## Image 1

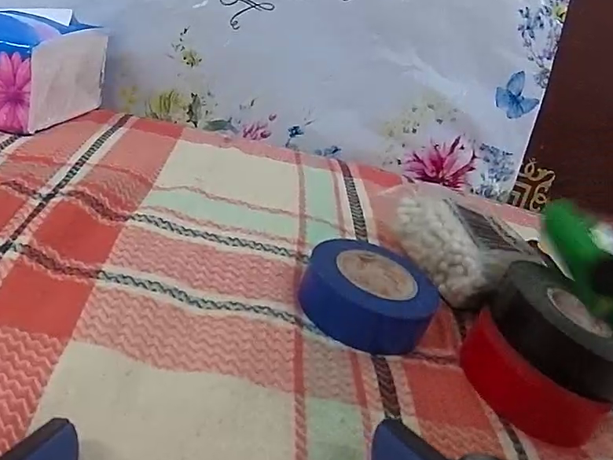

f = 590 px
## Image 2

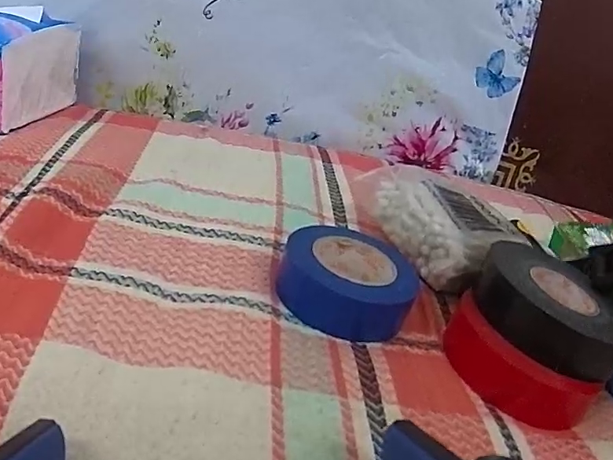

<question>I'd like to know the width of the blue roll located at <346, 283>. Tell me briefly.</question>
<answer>Maybe 5.2 cm.</answer>
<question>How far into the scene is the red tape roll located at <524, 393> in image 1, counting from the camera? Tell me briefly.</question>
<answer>I'd say 19.4 cm.</answer>
